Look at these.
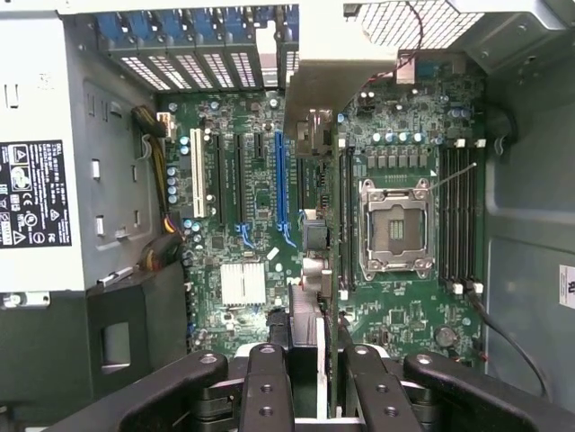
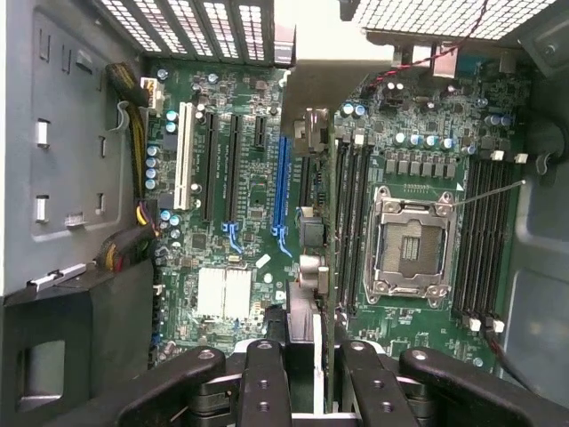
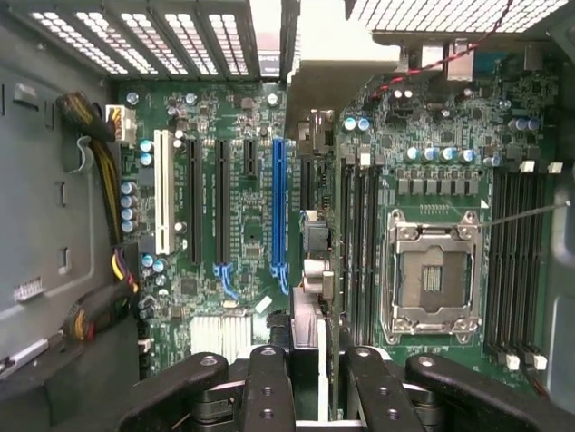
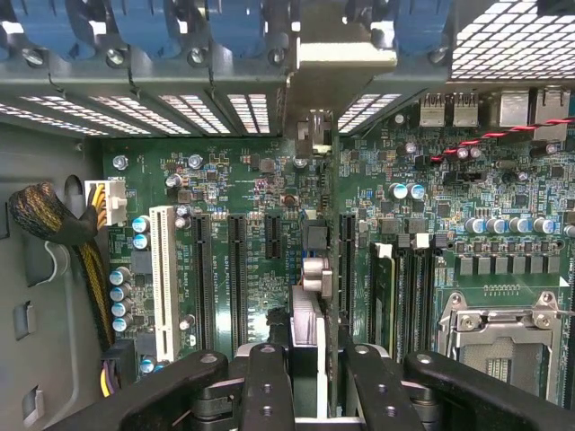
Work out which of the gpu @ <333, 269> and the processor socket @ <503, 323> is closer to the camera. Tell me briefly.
The gpu, it seems.
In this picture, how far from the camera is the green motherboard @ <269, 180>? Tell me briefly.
About 20.0 cm.
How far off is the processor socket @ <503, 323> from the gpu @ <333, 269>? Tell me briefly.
Somewhere around 14.9 cm.
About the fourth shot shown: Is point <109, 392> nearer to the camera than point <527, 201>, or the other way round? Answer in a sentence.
Point <109, 392> is nearer.
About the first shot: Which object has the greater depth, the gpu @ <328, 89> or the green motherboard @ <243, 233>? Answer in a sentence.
The green motherboard is farther.
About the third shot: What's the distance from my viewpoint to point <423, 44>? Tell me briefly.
About 23.1 cm.
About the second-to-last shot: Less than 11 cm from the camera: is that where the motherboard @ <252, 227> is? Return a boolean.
false
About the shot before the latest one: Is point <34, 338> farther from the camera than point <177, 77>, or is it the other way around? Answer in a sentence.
It would be point <177, 77>.
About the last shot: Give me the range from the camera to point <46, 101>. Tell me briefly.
Around 10.9 cm.
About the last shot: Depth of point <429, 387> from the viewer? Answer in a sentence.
The camera is 9.6 cm from point <429, 387>.
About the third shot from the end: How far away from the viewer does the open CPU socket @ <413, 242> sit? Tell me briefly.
Maybe 30.2 cm.
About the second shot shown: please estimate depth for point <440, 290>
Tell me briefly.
30.5 cm.
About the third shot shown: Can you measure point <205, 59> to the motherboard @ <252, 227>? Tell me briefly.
Roughly 11.5 cm.
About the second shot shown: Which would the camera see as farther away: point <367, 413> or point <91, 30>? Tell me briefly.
Point <91, 30>, by depth.
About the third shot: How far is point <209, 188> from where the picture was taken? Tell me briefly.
26.0 cm from the camera.
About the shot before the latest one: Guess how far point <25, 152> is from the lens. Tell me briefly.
Estimated at 17.3 cm.
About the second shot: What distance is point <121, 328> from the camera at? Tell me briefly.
Maybe 22.6 cm.
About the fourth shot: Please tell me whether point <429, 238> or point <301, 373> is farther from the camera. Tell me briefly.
Looks like point <429, 238>.
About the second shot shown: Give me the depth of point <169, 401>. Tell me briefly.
Around 8.8 cm.
